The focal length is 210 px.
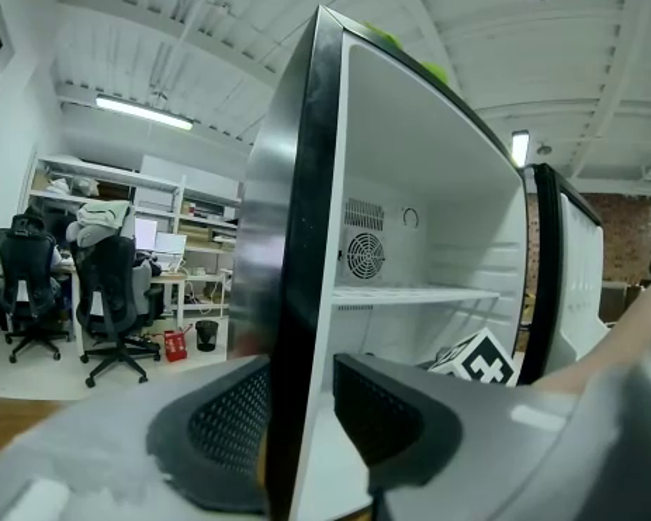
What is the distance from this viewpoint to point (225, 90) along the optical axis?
192.8 cm

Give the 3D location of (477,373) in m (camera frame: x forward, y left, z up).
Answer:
(0.173, -0.147, -0.109)

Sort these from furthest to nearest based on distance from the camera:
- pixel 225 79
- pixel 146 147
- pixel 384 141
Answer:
1. pixel 146 147
2. pixel 225 79
3. pixel 384 141

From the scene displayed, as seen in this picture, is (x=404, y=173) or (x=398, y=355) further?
(x=398, y=355)

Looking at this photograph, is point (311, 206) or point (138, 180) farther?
point (138, 180)

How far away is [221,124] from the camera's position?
262.0cm

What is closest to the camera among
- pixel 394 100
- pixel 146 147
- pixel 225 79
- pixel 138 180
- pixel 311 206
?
pixel 311 206

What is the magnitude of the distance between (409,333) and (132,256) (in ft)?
5.013

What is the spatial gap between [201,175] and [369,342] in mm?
4091

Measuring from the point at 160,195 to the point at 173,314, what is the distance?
2.016 metres

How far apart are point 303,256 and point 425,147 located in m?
0.247

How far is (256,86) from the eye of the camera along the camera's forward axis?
1.901 m

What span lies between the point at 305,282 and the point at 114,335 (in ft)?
5.673

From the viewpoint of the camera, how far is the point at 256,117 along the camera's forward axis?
250.0cm

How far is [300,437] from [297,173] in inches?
5.96

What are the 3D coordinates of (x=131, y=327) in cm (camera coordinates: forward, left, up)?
(109.3, 132.1, -49.0)

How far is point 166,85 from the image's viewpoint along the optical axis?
64.74 inches

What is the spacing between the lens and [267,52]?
145.0 cm

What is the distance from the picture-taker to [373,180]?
1.210 feet

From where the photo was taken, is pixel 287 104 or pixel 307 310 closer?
pixel 307 310

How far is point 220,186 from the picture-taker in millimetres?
3525

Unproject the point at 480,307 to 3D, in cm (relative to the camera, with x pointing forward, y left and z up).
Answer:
(34.7, -28.2, -8.7)

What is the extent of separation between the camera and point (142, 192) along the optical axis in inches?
104.19
